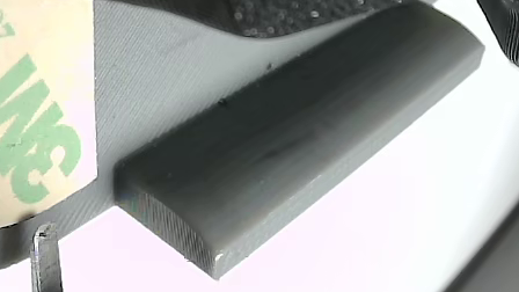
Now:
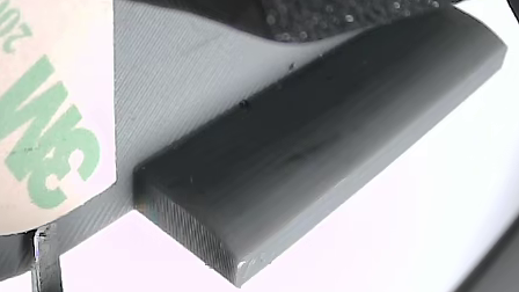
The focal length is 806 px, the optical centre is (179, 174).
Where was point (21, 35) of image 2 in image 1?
[4, 34]
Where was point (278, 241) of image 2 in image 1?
[255, 235]
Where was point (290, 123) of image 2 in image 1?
[267, 121]
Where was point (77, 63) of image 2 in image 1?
[58, 61]
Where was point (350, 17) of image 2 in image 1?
[315, 13]
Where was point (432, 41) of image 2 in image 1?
[409, 41]
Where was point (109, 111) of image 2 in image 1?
[90, 109]
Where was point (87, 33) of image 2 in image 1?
[68, 32]
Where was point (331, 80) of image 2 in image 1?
[309, 79]
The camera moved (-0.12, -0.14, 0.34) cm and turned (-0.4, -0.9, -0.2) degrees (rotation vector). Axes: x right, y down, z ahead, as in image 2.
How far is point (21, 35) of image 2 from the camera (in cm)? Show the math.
Match in image 1: (4, 34)
Lens distortion: too large to triangulate
Estimated depth ≈ 8.7 cm
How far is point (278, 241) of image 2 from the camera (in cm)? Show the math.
Match in image 1: (255, 235)
Lens distortion: small
With the camera's turn undone = (255, 235) rotated by (0.4, 0.9, 0.2) degrees = (268, 230)
Parallax in y = 230 - 241 = -11 px
Pixels from centre = 230 - 174 = 56 px
Depth = (focal length × move down - pixels from centre × move ahead) / parallax = (806 × (-0.14) - 56 × 0.34) / (-11) = (-112.84 - 19.04) / (-11) = -131.88 / (-11) = 12.0 cm
